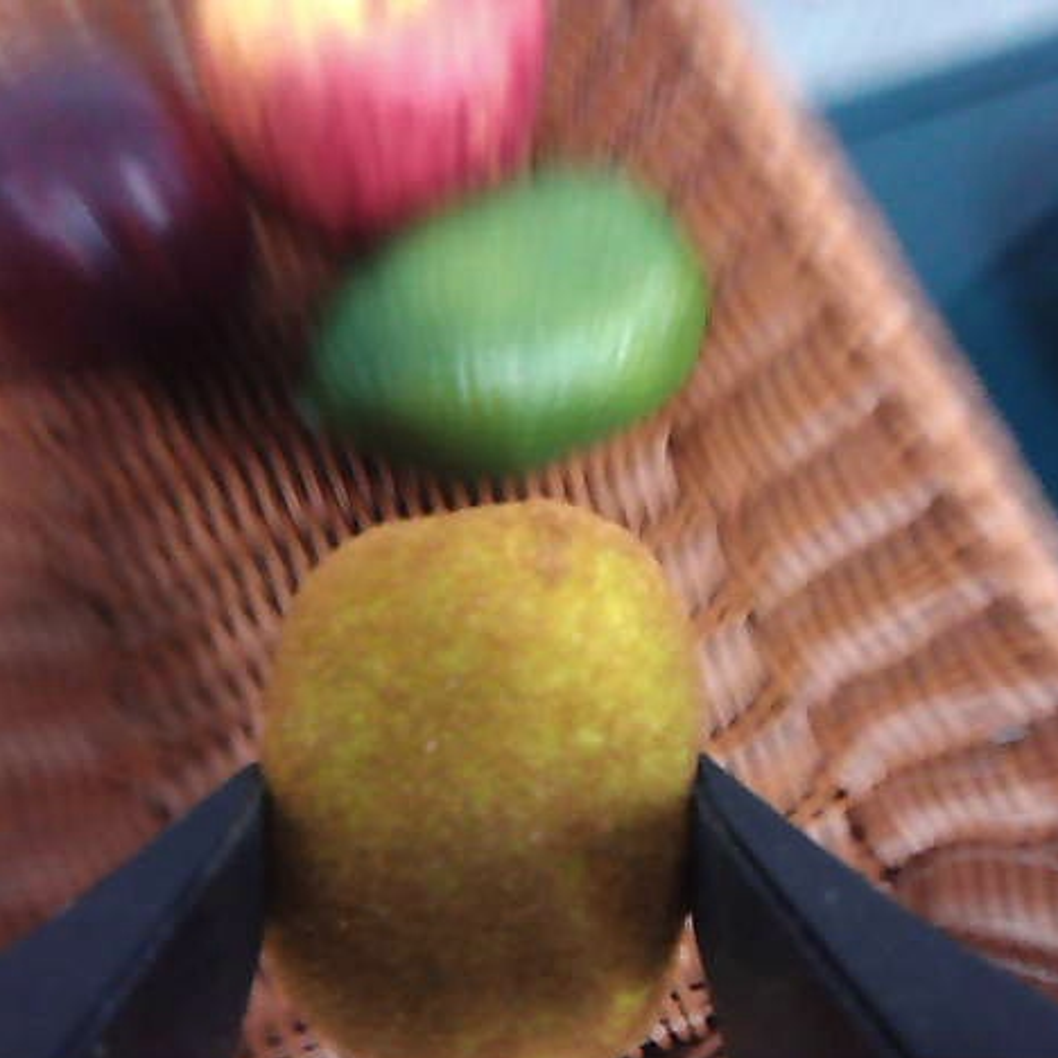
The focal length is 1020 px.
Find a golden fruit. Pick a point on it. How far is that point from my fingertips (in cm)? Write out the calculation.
Where the fingertips would meet: at (488, 790), depth ≈ 12.3 cm
Golden fruit: at (478, 781), depth ≈ 10.3 cm
Forward = object depth - fingertip depth = 10.3 - 12.3 = -2.0 cm
Right of the fingertips ≈ -0.1 cm
Down from the fingertips ≈ -0.6 cm
Total distance = sqrt(forward^2 + right^2 + down^2) = sqrt((-2.0)^2 + (-0.1)^2 + (-0.6)^2) = 2.1 cm
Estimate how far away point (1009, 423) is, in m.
0.25
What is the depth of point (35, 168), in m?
0.18
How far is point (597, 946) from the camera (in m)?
0.11
